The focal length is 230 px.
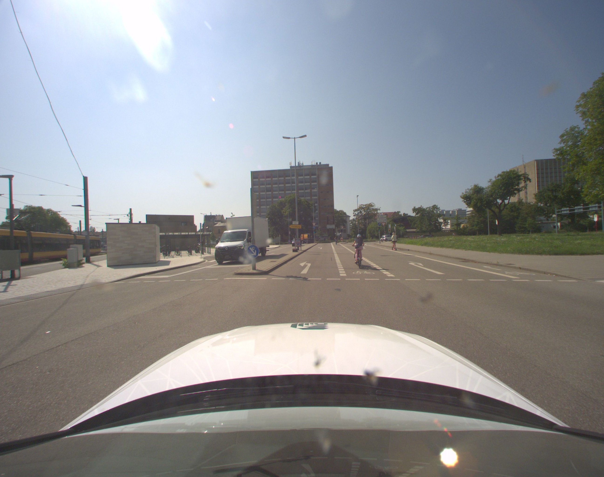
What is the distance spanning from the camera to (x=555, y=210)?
71223 millimetres

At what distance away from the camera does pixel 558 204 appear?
7218 cm

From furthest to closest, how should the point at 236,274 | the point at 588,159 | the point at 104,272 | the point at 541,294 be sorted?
the point at 588,159 > the point at 104,272 > the point at 236,274 > the point at 541,294

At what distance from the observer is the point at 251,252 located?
10015 mm

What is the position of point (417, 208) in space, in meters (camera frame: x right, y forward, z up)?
(39.15, 79.54, 9.83)

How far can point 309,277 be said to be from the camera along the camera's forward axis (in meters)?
8.76

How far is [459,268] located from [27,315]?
14.5m

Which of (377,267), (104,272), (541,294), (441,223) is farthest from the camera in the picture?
(441,223)

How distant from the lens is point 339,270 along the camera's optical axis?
10.4 meters

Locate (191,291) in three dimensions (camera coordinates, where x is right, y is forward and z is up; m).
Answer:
(-3.36, 6.65, -1.58)

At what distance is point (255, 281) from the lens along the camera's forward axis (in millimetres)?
8012

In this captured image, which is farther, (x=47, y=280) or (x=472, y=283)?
(x=47, y=280)

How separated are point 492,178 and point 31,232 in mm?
62332

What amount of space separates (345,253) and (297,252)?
4.43 metres

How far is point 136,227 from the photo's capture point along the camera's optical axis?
1565cm

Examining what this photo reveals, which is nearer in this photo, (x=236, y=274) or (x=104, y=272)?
(x=236, y=274)

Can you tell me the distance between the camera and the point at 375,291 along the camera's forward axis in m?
6.27

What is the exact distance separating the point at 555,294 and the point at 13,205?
20343mm

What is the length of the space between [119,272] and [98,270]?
102 inches

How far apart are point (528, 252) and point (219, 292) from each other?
17.8 m

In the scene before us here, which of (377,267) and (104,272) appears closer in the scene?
(377,267)

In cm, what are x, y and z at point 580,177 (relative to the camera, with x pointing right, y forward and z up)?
(2600, 2142, 559)

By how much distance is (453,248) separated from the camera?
67.3 ft
